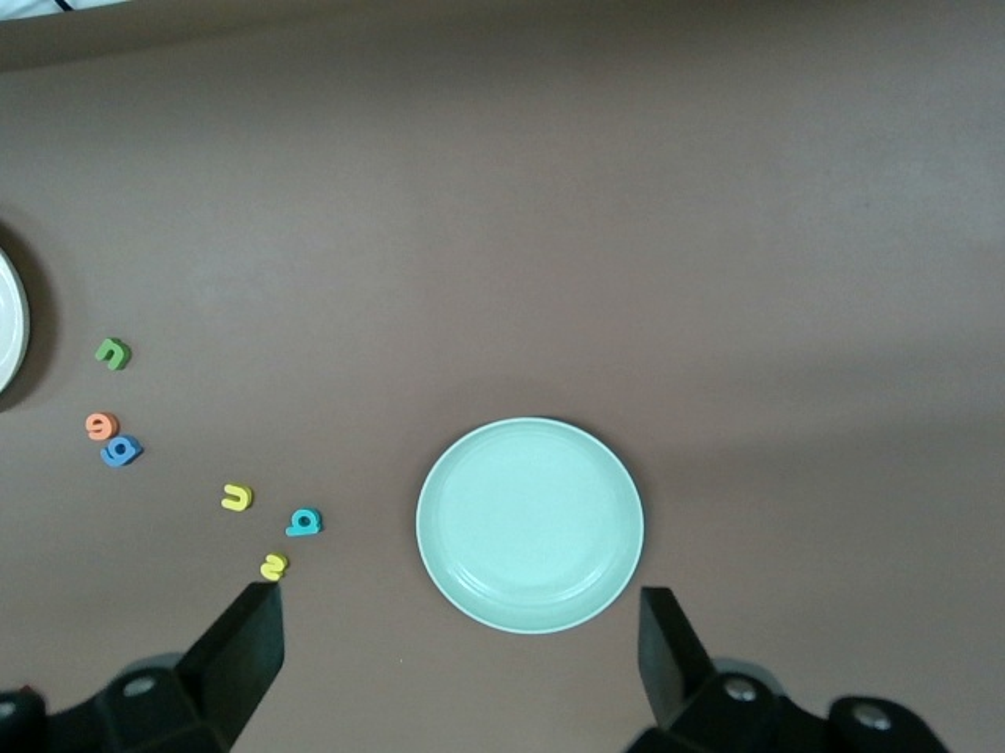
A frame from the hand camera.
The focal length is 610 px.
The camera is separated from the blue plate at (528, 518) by 22 in.
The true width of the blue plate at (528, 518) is 8 in.
